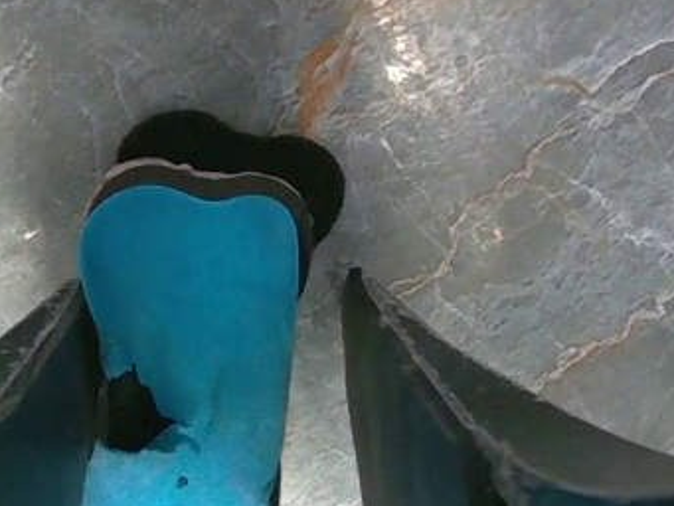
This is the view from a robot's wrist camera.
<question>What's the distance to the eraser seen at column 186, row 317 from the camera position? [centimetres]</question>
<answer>I'd estimate 12.7 centimetres.</answer>
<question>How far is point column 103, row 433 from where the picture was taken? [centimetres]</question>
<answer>Depth: 13.3 centimetres.</answer>
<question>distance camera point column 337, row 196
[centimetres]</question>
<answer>About 14.8 centimetres.</answer>
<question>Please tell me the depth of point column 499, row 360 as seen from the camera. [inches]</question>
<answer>6.6 inches.</answer>
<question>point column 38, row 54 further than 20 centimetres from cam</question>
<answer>Nope.</answer>
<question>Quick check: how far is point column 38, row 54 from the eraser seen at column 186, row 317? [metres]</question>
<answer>That's roughly 0.049 metres.</answer>
